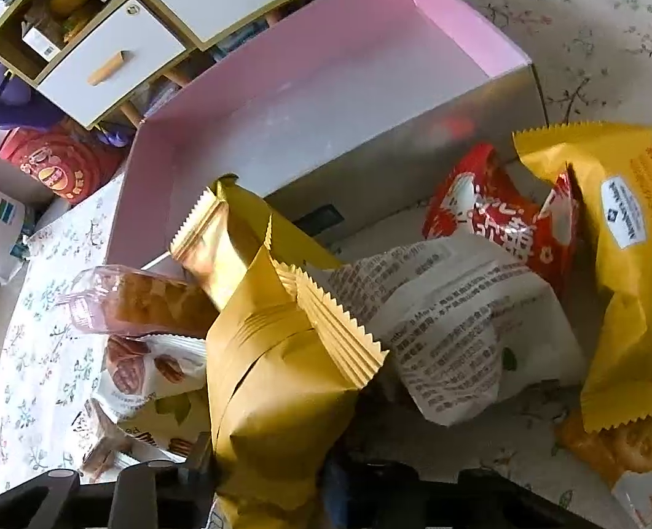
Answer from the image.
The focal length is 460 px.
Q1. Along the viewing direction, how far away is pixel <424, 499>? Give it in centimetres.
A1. 7.8 cm

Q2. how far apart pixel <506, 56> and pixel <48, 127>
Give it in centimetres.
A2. 125.3 cm

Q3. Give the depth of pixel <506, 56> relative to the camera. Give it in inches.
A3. 7.2 in

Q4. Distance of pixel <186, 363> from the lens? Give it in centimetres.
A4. 18.1 cm

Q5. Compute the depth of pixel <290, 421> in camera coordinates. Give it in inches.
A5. 3.7 in

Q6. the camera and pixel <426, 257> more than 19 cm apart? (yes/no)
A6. no

